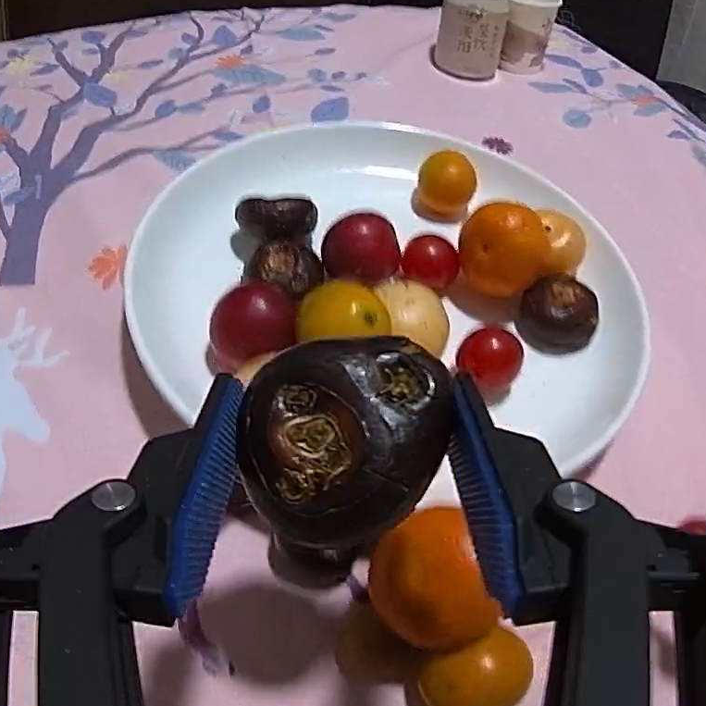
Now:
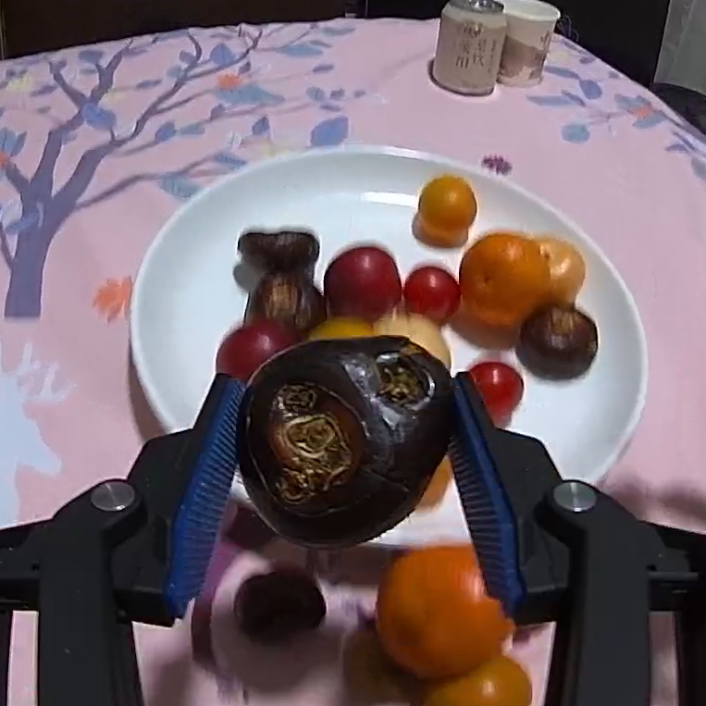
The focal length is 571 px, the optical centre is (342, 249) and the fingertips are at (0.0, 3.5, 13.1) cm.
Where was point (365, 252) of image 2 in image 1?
[363, 219]
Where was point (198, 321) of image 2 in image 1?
[193, 288]
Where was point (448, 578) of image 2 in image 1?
[445, 543]
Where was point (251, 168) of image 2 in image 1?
[249, 140]
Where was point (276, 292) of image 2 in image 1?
[272, 258]
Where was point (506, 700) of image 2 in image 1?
[506, 677]
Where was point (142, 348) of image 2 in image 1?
[135, 316]
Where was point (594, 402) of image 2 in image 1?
[595, 377]
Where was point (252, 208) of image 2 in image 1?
[250, 178]
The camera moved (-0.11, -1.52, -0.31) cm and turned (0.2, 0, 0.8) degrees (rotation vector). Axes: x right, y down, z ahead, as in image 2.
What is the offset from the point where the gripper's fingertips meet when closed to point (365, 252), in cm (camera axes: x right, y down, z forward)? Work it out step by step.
Same point in image 1: (363, 219)
Lens distortion: small
Corrected for the turn = (363, 219) rotated by (-0.2, 0, -0.8) degrees = (363, 221)
Parallax in y = 221 - 252 = -31 px
Pixels from centre = 221 - 249 = -28 px
Depth = (focal length · move down - pixels from centre · move ahead) / parallax = (571 · (-1.52) - (-28) · (-0.31)) / (-31) = (-867.92 - 8.68) / (-31) = -876.6 / (-31) = 28.3 cm
Right of the camera = (x - centre x) · depth / focal length = (365 - 342) · 28.3 / 571 = 1.1 cm
Down from the camera = (y - centre y) · depth / focal length = (252 - 249) · 28.3 / 571 = 0.1 cm
From the fingertips = (right, down, depth) - fingertips = (1.1, 0.1, 28.3) - (0.0, 3.5, 13.1) = (1.1, -3.4, 15.2) cm
Would the fingertips close on that exact spot? no
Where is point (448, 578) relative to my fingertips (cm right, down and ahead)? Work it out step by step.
Same point in image 1: (445, 543)
Lens distortion: too large to triangulate
Estimated depth ≈ 14.5 cm
Right of the camera ≈ 3.1 cm
Down from the camera ≈ 9.6 cm
From the fingertips = (right, down, depth) - fingertips = (3.1, 9.6, 14.5) - (0.0, 3.5, 13.1) = (3.1, 6.1, 1.4) cm
Would the fingertips close on that exact spot? no
